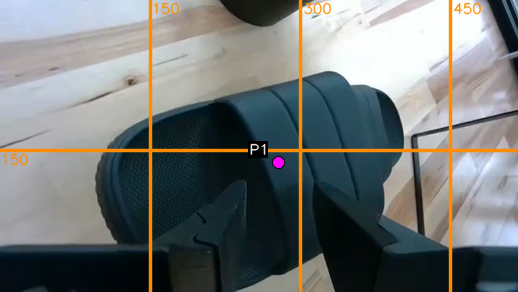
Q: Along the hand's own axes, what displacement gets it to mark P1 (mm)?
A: About 2 mm to the left, 10 mm up and 9 mm forward.
